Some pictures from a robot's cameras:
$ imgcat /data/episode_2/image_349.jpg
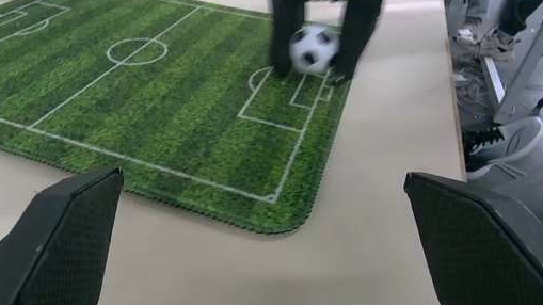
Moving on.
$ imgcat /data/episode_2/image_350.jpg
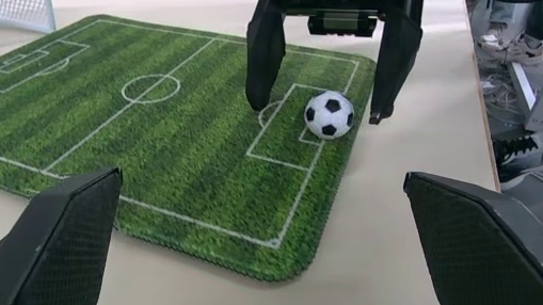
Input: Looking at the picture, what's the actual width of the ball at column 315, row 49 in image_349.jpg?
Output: The ball at column 315, row 49 in image_349.jpg: about 2.4 cm.
